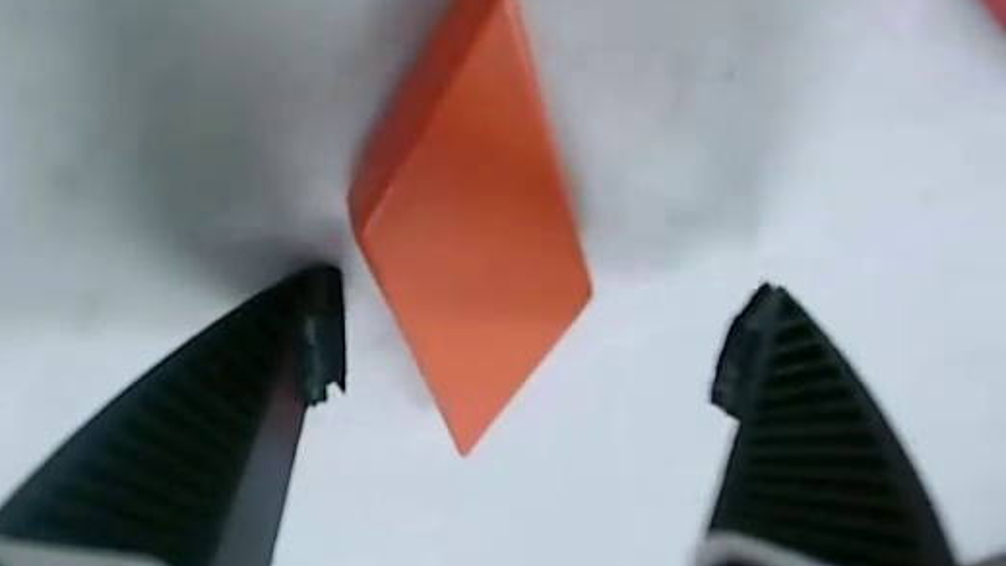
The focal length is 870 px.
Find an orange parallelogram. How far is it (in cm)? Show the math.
Pixel: (468, 206)
Opposite edges: (353, 234), (566, 175)
Span in pixels = √((566 - 353)² + (234 - 175)²) = 221 px
Real span ≈ 3.1 cm
Distance from the camera = focal length × real span / span in pixels = 870 × 3.1 / 221 = 12.2 cm
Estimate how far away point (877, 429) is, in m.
0.099
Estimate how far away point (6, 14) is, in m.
0.101
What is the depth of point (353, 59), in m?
0.112
